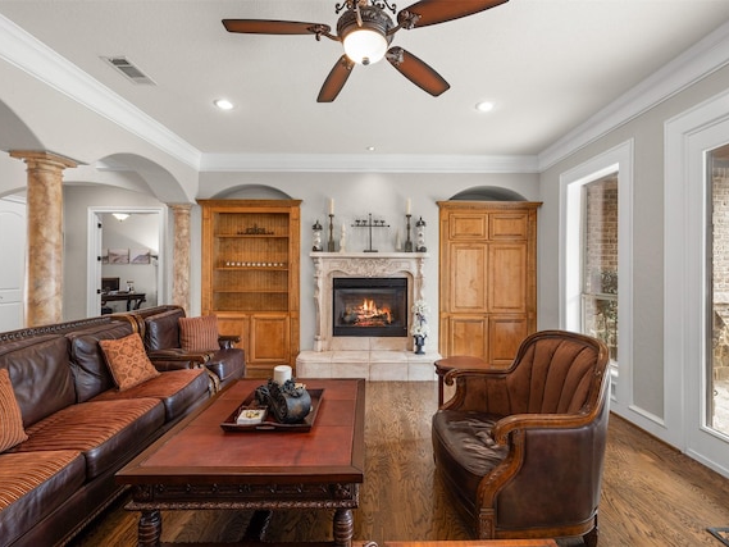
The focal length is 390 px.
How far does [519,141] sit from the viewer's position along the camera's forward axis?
458 centimetres

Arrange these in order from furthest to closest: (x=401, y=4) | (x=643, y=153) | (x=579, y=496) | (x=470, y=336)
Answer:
(x=470, y=336) > (x=643, y=153) > (x=401, y=4) > (x=579, y=496)

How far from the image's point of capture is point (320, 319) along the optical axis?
16.9ft

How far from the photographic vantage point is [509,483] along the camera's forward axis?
5.57ft

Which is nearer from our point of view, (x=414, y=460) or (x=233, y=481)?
(x=233, y=481)

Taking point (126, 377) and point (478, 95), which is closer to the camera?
point (126, 377)

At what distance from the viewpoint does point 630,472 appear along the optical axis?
8.35 ft

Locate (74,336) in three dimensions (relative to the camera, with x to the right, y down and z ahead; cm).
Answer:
(-205, 44, 274)

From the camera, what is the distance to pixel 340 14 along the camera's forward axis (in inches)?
91.4

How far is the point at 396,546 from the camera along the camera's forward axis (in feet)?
4.14

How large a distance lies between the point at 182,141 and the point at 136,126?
795 mm

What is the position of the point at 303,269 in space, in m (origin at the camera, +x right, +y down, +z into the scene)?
(-0.83, -0.05, 5.21)

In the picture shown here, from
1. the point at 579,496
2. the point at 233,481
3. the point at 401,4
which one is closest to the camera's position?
the point at 233,481

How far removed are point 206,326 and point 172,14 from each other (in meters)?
2.89

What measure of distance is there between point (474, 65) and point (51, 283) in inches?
144

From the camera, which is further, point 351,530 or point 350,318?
point 350,318

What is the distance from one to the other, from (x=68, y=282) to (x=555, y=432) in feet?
23.5

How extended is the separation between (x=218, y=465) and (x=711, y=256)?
10.8ft

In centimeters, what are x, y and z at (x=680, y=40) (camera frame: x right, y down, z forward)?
(209, -154, 258)

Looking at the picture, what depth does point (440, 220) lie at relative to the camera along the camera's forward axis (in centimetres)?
523

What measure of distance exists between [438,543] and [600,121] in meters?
4.01

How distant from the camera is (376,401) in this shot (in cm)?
393

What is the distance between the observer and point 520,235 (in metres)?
5.24
